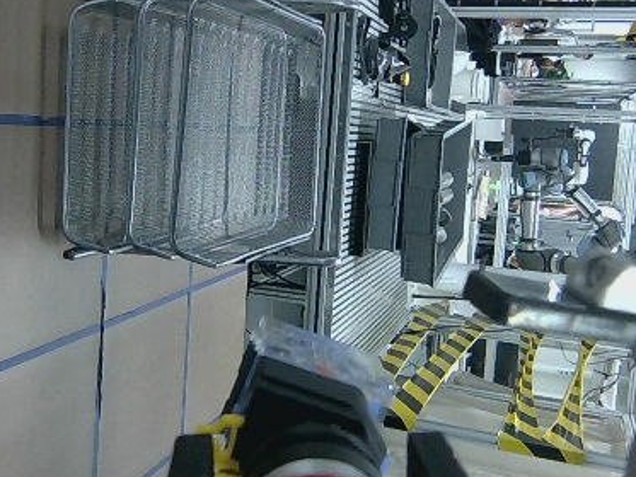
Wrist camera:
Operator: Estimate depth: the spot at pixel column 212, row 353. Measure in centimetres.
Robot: approximately 125.3 cm
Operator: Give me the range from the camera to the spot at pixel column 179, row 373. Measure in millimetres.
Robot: approximately 1142 mm
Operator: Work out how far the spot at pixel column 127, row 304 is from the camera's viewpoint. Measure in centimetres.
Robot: approximately 97.3 cm
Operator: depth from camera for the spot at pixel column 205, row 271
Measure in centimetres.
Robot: approximately 118.9 cm
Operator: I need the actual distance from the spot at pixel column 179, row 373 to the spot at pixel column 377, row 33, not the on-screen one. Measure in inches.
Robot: approximately 50.4 in
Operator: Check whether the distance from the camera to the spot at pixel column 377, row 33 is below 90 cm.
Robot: no
